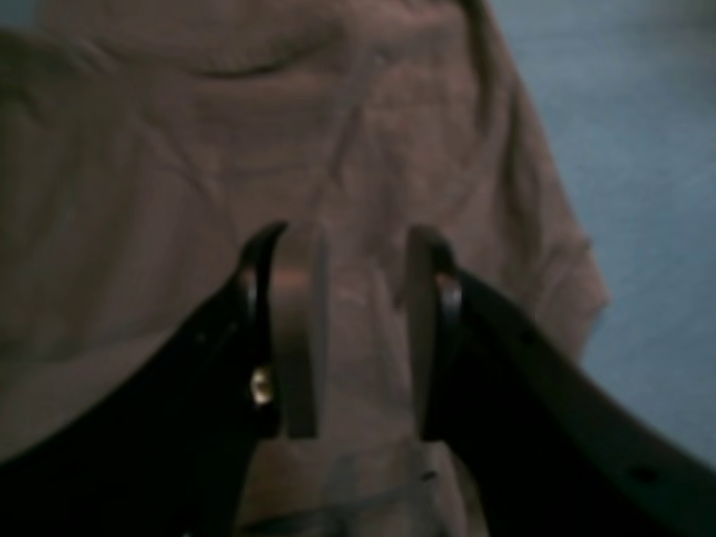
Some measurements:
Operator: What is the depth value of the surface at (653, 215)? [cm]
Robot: 18.6 cm.
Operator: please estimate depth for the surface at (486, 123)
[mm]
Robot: I'd estimate 209 mm.
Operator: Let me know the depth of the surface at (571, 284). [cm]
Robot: It's roughly 18.6 cm from the lens.
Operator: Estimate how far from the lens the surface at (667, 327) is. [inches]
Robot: Close to 6.9 in.
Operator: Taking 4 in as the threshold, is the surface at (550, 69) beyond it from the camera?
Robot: Yes
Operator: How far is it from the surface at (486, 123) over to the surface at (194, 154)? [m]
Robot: That's roughly 0.134 m.
